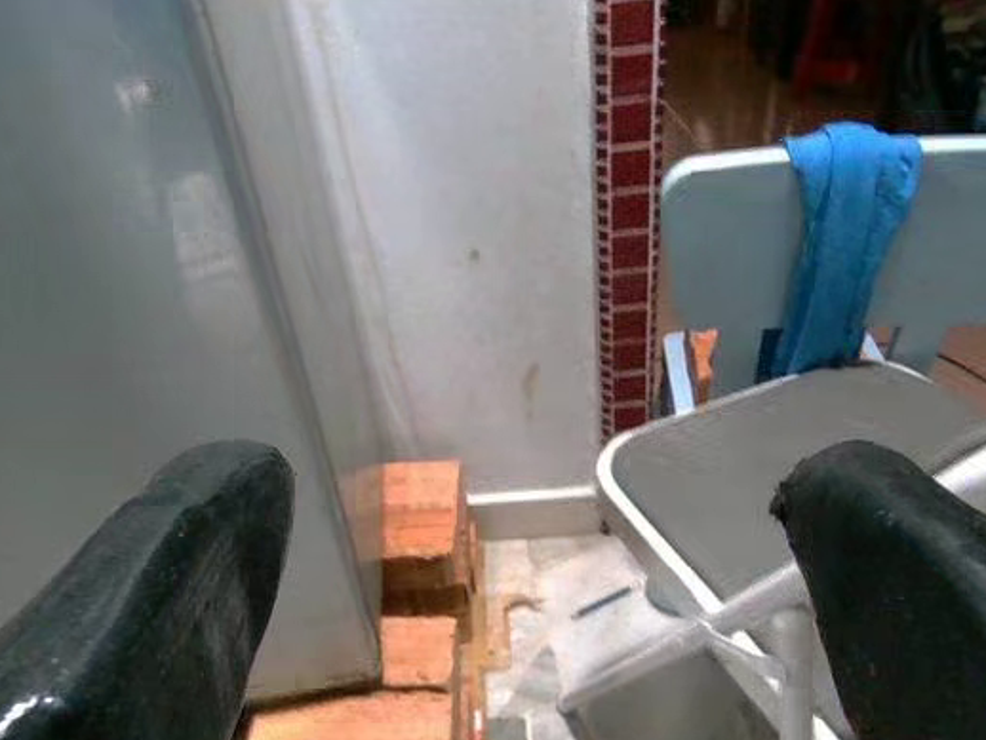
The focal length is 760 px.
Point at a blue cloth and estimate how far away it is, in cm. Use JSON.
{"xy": [855, 170], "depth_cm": 66.0}
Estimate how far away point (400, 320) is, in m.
1.036
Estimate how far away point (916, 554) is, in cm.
7.4
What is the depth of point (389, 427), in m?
1.140
